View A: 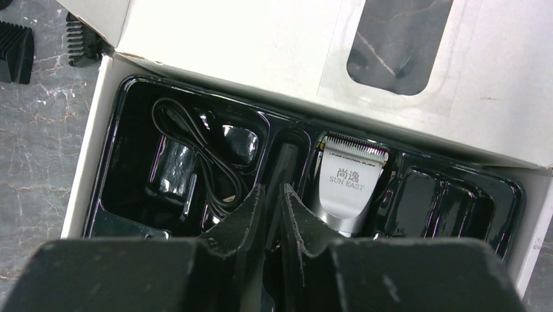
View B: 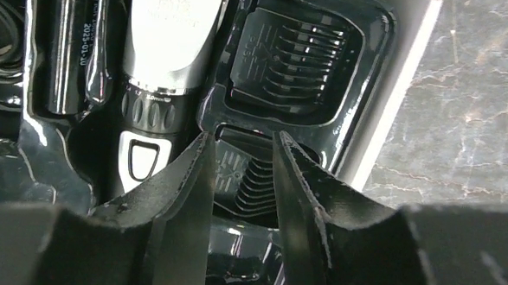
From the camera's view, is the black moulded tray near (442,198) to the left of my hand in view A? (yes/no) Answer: no
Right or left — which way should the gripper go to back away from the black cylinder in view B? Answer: right
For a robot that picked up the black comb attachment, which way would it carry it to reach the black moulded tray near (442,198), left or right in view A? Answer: right
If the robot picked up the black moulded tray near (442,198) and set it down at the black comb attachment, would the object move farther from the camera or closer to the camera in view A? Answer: farther
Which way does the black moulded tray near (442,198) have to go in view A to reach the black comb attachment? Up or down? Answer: up
